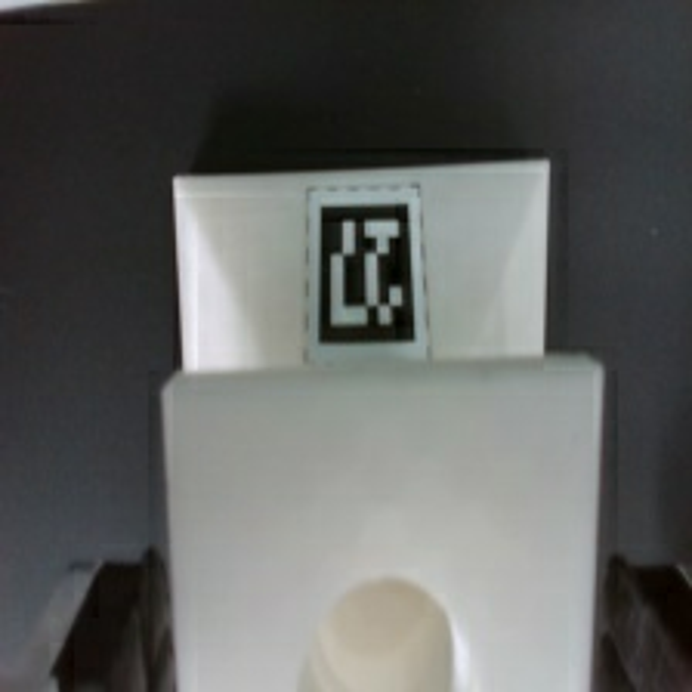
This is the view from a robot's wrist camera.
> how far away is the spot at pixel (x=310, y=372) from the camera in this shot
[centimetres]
6.4 cm
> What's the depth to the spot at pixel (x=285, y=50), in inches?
4.7 in
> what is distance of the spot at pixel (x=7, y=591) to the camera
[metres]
0.132 m
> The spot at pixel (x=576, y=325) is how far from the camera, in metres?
0.127 m
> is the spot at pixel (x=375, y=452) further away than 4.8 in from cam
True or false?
false
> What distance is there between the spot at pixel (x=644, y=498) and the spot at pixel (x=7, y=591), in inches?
6.8 in
